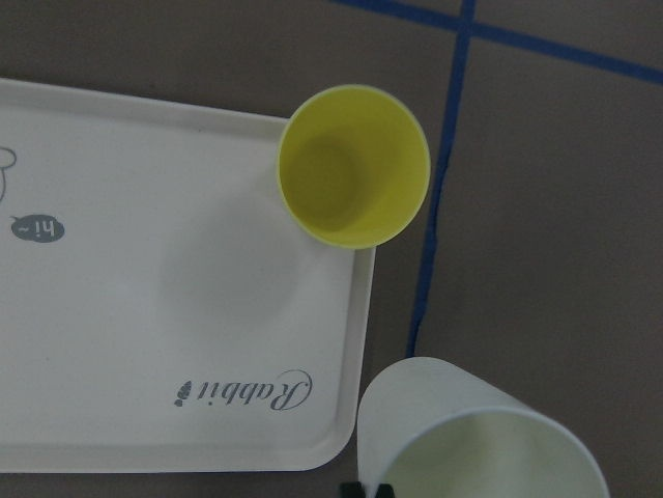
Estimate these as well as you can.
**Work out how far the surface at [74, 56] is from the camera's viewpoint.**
Roughly 28.0 cm

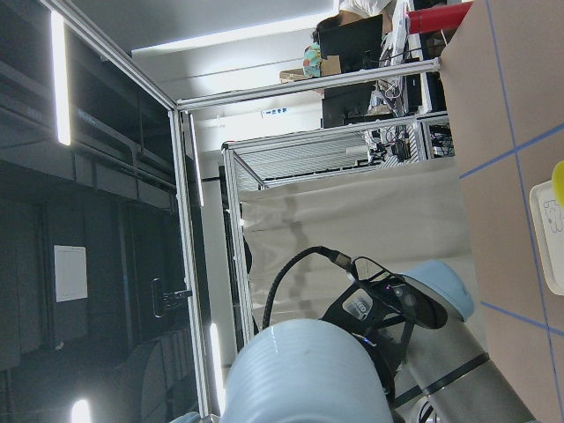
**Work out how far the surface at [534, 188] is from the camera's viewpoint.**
Roughly 83.8 cm

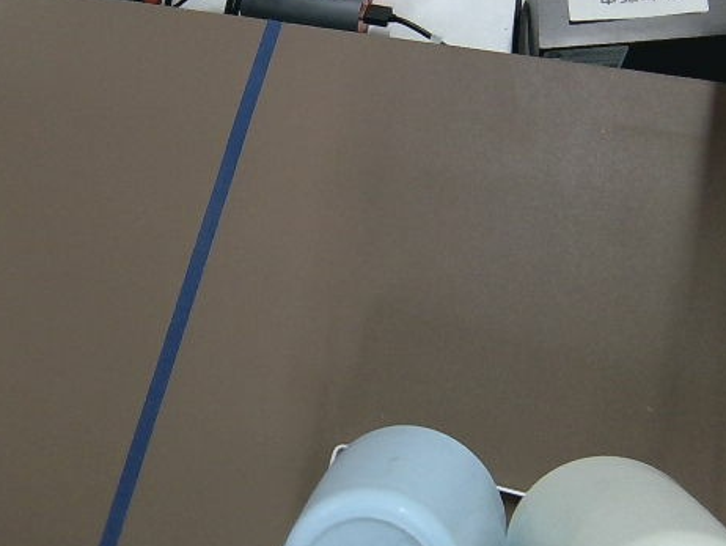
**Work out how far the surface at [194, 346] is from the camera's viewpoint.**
Roughly 40.2 cm

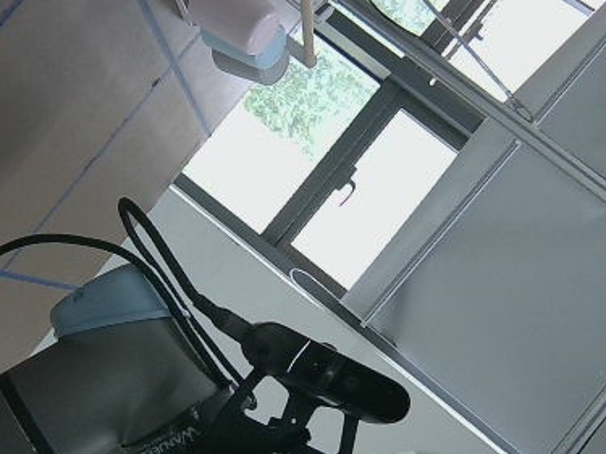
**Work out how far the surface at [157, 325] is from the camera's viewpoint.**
Roughly 47.0 cm

